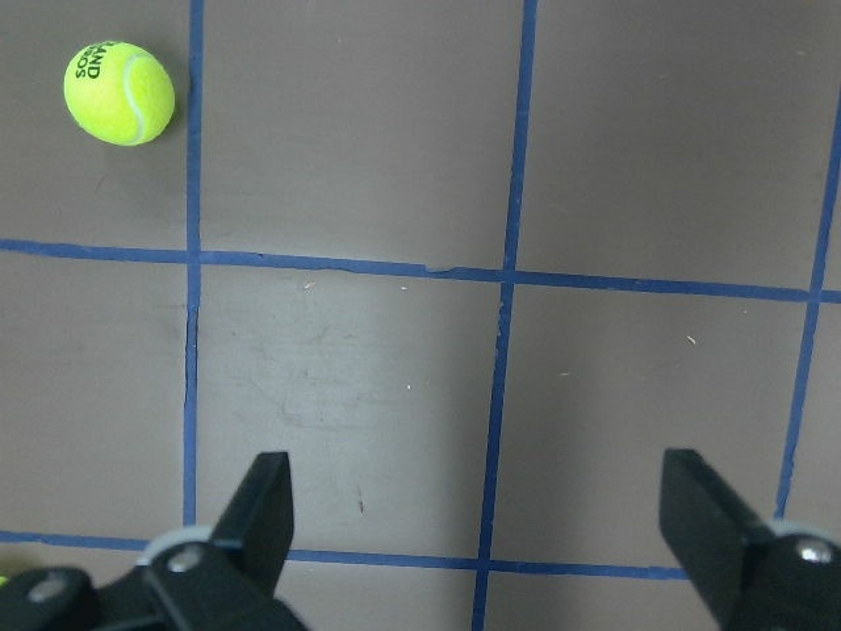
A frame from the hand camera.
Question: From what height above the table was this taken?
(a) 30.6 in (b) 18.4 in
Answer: (b) 18.4 in

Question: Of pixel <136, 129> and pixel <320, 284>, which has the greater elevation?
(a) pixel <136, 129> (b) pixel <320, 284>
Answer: (a) pixel <136, 129>

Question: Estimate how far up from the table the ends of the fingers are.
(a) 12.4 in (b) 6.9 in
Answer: (a) 12.4 in

